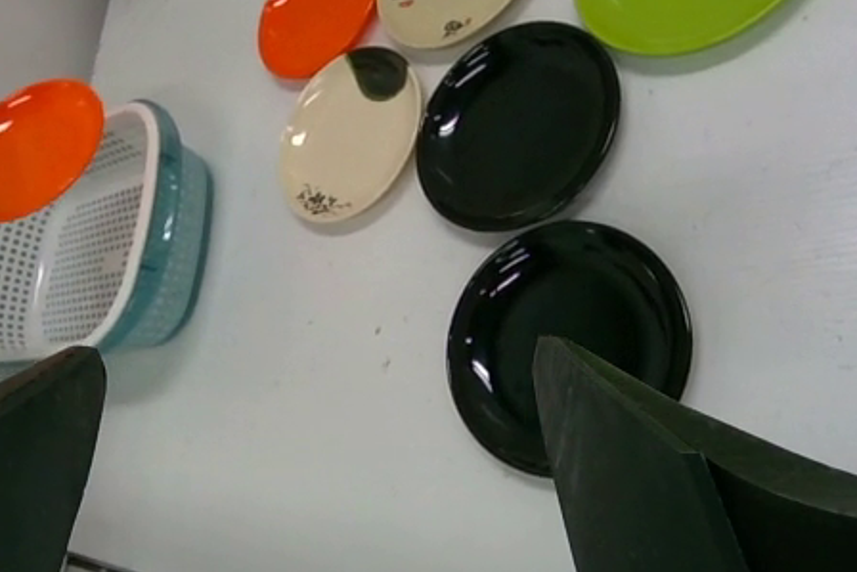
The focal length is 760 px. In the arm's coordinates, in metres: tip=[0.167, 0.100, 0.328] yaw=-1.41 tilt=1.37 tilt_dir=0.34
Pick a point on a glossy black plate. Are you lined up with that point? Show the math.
Glossy black plate: pixel (580, 282)
Going straight down, the gripper lands at: (755, 499)
Offset right in the image ≈ -0.065 m
Offset up in the image ≈ 0.128 m
Image right, in the arm's axes = (cos(yaw), sin(yaw)) = (cos(-1.41), sin(-1.41)) = (0.160, -0.987)
Image up, in the arm's axes = (-sin(yaw), cos(yaw)) = (0.987, 0.160)
Move = offset right × image right + offset up × image up = -0.065 × (0.160, -0.987) + 0.128 × (0.987, 0.160) = (0.116, 0.085) m
Goal = tip + move = (0.167, 0.100) + (0.116, 0.085) = (0.283, 0.185) m
Length of the move = √(0.116² + 0.085²) = 0.144 m
Lined up (within 0.02 m)? 0.144 ≥ 0.02, so no
